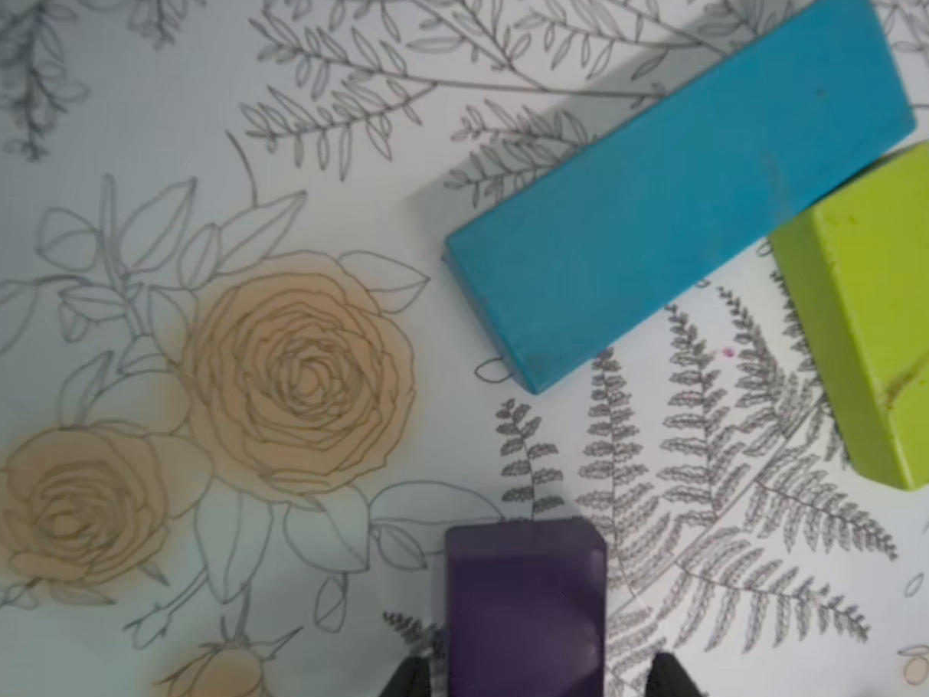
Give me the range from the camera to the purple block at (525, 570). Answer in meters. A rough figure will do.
The depth is 0.09 meters.
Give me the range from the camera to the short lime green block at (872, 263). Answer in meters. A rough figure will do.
The depth is 0.10 meters.
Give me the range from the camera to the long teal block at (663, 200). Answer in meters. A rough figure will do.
The depth is 0.09 meters.
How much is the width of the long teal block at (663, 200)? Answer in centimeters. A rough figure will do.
3 centimeters, roughly.
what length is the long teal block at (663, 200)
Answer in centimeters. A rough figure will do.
Probably 9 centimeters.
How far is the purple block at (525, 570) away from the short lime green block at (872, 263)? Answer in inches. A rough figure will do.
Looks like 3 inches.
